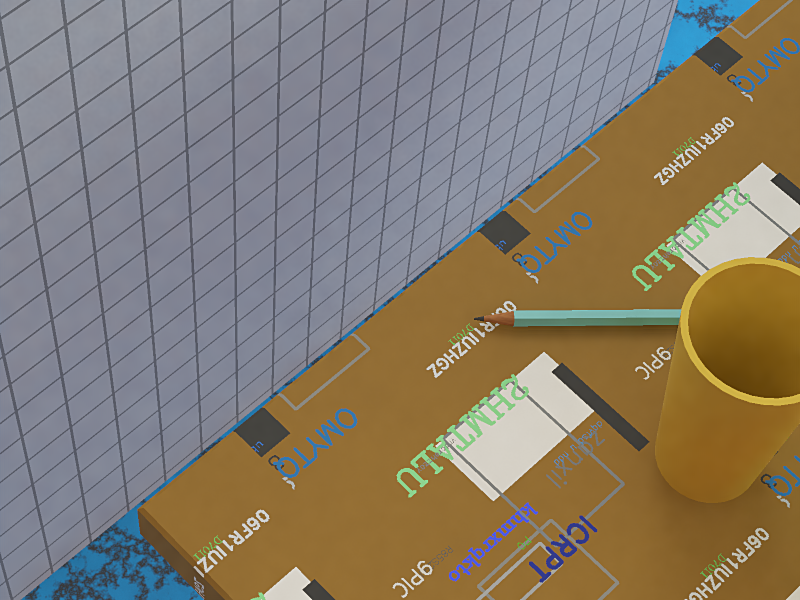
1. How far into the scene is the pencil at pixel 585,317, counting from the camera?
About 907 millimetres.
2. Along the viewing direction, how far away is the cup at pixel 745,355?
About 853 millimetres.
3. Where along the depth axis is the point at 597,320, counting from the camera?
About 908 millimetres.
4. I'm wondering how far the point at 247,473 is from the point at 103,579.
About 858 millimetres.
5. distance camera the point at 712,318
About 829 millimetres.
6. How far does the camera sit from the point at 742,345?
About 849 millimetres.
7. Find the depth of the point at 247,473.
About 867 millimetres.
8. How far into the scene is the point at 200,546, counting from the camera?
About 849 millimetres.
